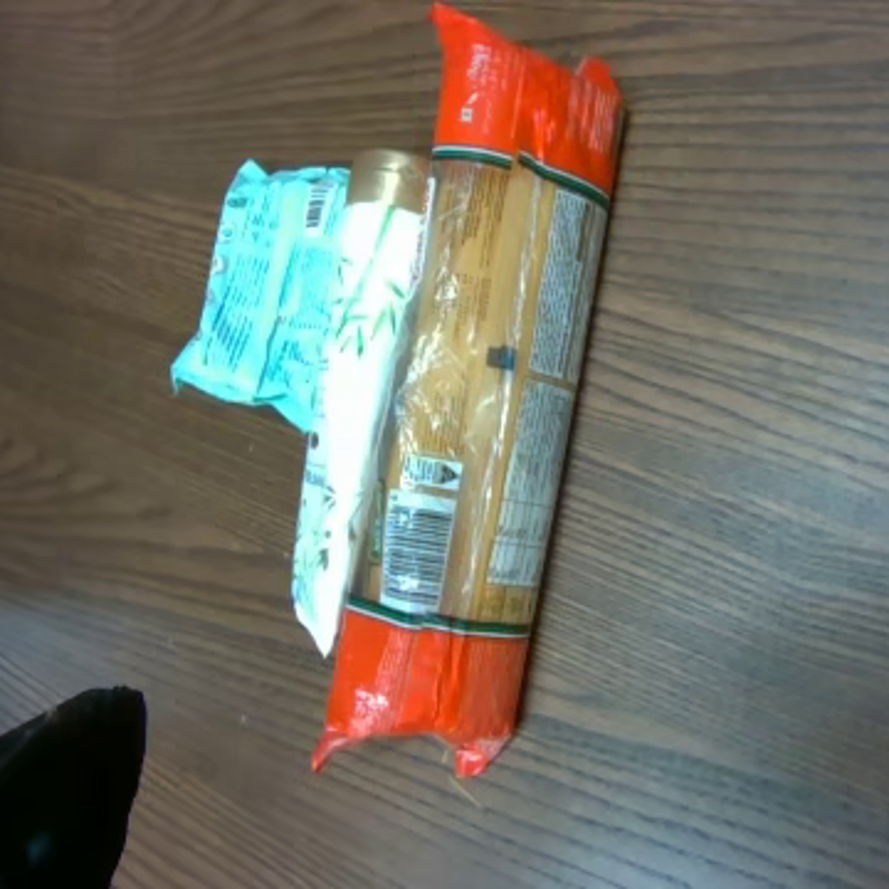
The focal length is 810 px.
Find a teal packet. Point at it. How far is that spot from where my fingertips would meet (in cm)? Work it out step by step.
Where the fingertips would meet: at (522, 736), depth ≈ 9.5 cm
Teal packet: at (248, 359), depth ≈ 37.7 cm
Forward = object depth - fingertip depth = 37.7 - 9.5 = 28.2 cm
Right of the fingertips ≈ -12.9 cm
Down from the fingertips ≈ -7.3 cm
Distance = sqrt(forward^2 + right^2 + down^2) = sqrt(28.2^2 + (-12.9)^2 + (-7.3)^2) = 31.9 cm
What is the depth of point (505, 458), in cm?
31.2
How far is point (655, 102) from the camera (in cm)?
34.6
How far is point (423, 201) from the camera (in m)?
0.338
